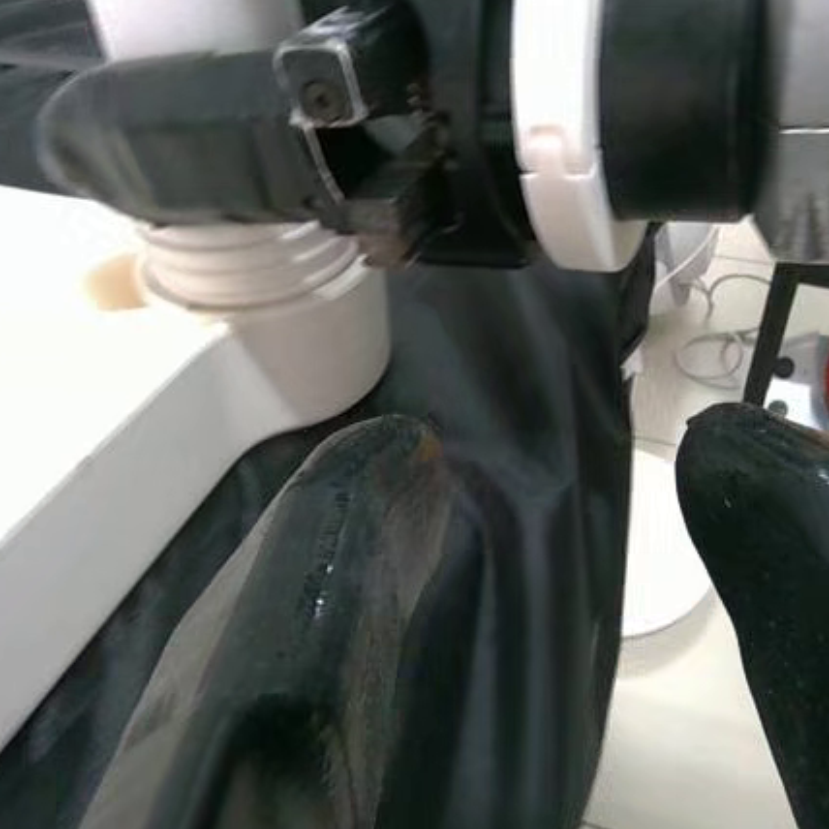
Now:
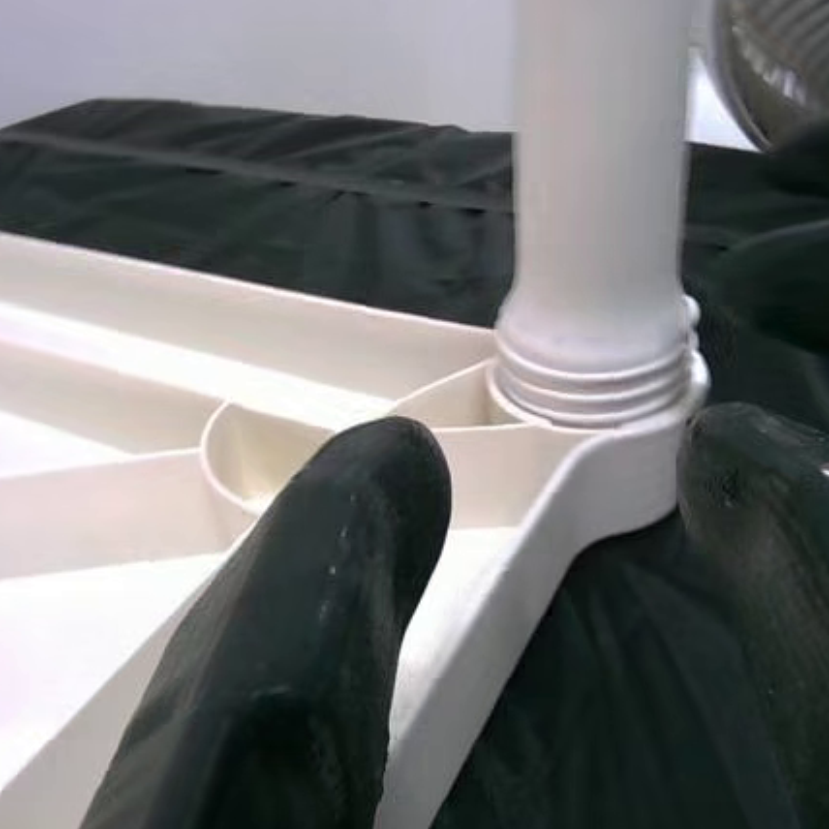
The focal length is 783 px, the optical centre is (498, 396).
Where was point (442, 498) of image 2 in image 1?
on the gripper
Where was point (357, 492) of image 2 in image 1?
on the gripper
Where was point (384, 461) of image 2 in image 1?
on the gripper
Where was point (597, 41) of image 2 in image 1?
out of view
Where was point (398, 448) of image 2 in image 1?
on the gripper
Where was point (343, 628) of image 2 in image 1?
on the gripper
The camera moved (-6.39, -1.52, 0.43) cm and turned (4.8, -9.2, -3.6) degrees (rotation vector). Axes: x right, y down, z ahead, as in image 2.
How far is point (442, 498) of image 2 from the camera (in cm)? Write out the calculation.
In image 1: it moves with the camera, so can't triangulate
Estimated depth ≈ 9.9 cm
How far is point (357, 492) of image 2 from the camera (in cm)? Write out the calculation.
In image 1: it moves with the camera, so can't triangulate
Estimated depth ≈ 7.4 cm
